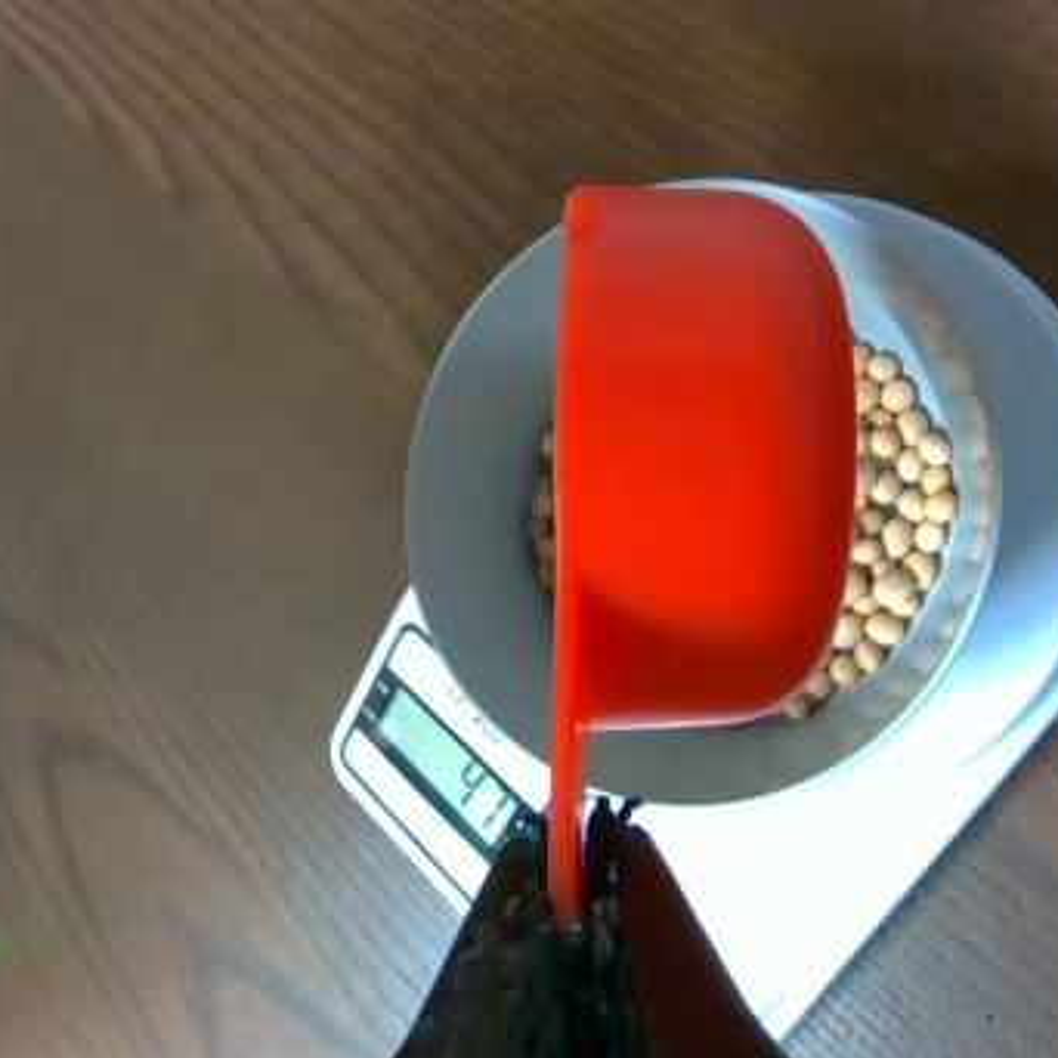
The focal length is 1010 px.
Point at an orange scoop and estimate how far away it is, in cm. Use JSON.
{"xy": [703, 338], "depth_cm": 9.5}
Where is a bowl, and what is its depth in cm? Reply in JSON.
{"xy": [484, 412], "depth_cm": 22.6}
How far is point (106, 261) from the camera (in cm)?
40.2
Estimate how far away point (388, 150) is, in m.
0.333
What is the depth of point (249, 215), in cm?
36.4
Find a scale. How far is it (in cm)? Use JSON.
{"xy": [799, 861], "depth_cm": 23.5}
